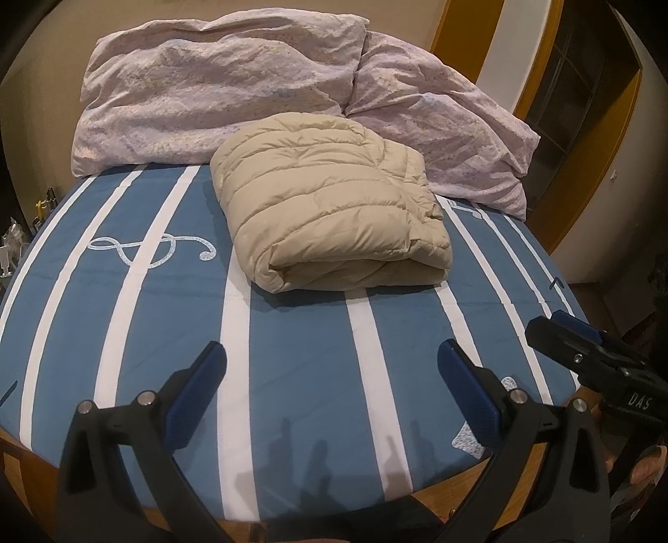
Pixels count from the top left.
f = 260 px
Roughly how far is the spot at (x=254, y=75) from the spot at (x=203, y=170) in the actual scene? Answer in metres. Number only.
=> 0.20
Find which of the spot at (x=390, y=86) and the spot at (x=417, y=198) lies farther from the camera.
=> spot at (x=390, y=86)
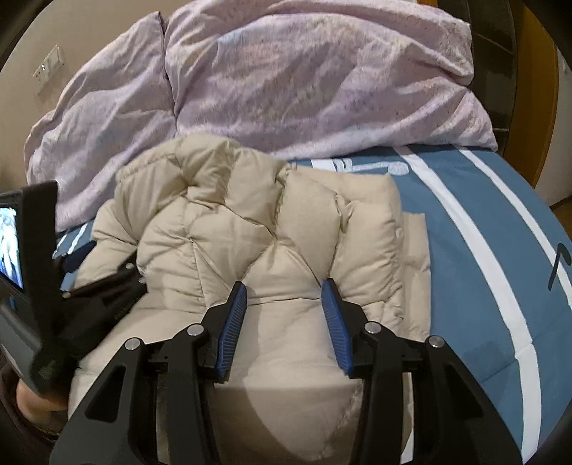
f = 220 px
Roughly how far is the spot at (x=149, y=356) from the spot at (x=461, y=201) in the actual scene? Answer in metres. Number only.
=> 0.30
Find which of the spot at (x=192, y=114) and the spot at (x=374, y=106) lies farther from the camera.
=> spot at (x=192, y=114)
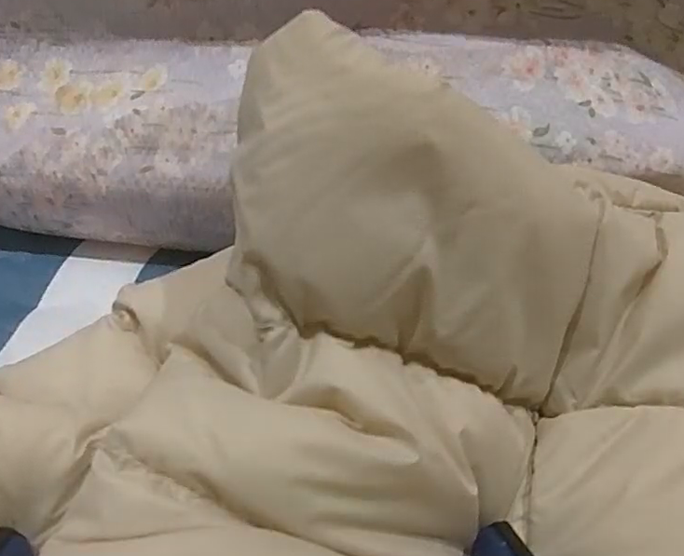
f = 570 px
Roughly how far is the spot at (x=104, y=515) from the spot at (x=239, y=371) in the actual scene? Answer in metres. Number only.
=> 0.04
Find which of the spot at (x=104, y=515) and the spot at (x=239, y=371) lies farther from the camera.
=> spot at (x=239, y=371)
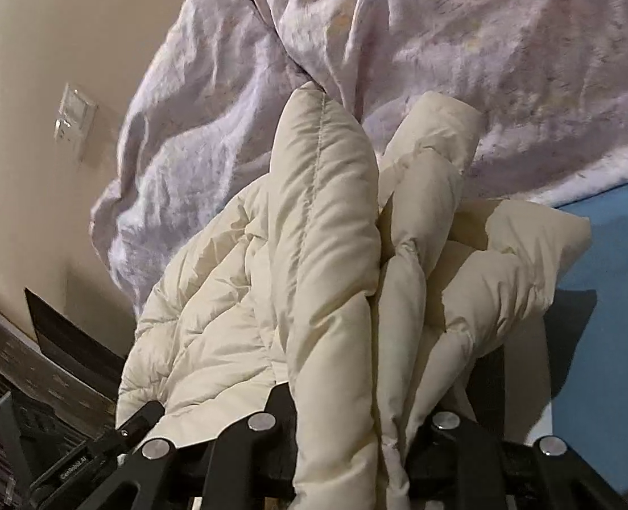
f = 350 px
Roughly how far is the spot at (x=381, y=112) from the spot at (x=62, y=180) in the actual scene? Answer in metres. Number only.
=> 0.75
Find which of the spot at (x=381, y=112) and the spot at (x=627, y=205) lies farther from the camera.
=> spot at (x=381, y=112)
